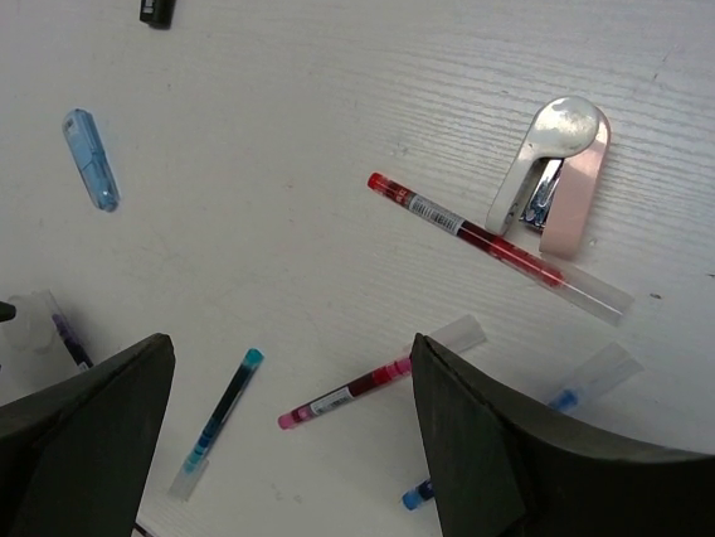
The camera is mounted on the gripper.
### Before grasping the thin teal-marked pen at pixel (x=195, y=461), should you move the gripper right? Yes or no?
No.

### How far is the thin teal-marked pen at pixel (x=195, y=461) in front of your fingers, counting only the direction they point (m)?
0.049 m.

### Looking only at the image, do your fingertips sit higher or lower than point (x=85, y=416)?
Higher.

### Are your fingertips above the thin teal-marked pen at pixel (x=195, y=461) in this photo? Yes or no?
Yes.

